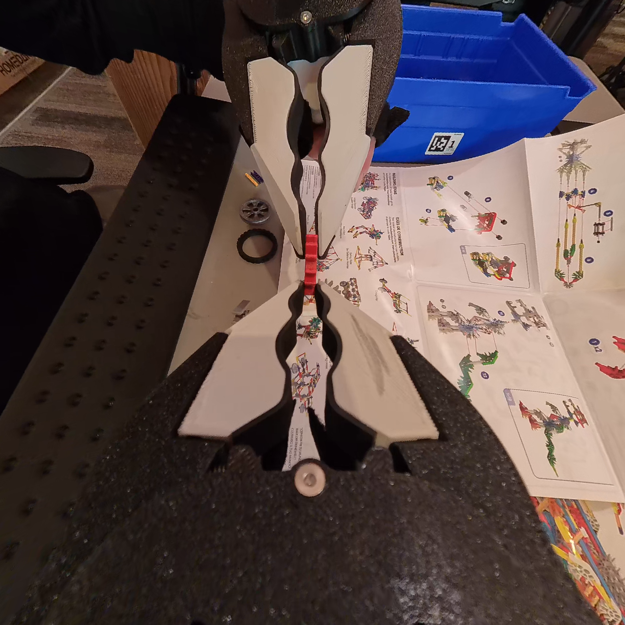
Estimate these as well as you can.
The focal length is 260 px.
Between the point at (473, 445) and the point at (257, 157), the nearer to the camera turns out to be the point at (473, 445).
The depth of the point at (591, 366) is 23.8 cm.
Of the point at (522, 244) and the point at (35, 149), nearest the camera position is the point at (522, 244).
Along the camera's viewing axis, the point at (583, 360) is 24.4 cm out.
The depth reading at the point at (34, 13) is 22.9 cm.
